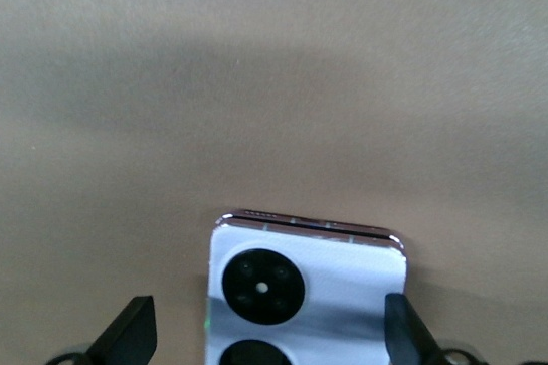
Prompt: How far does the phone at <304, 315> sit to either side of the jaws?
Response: 0.014 m to the right

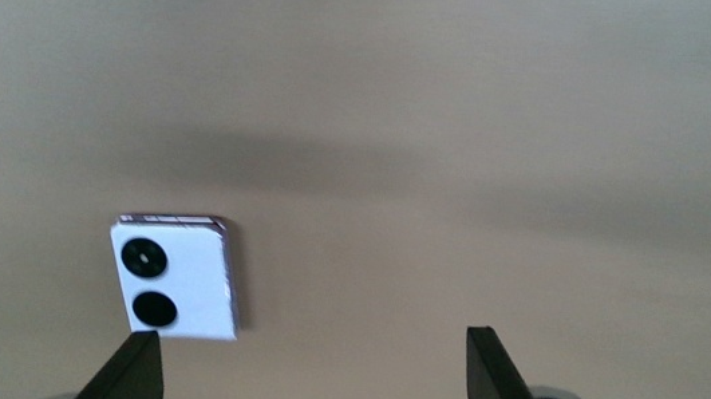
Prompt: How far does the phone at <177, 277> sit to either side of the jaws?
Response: 0.096 m to the left

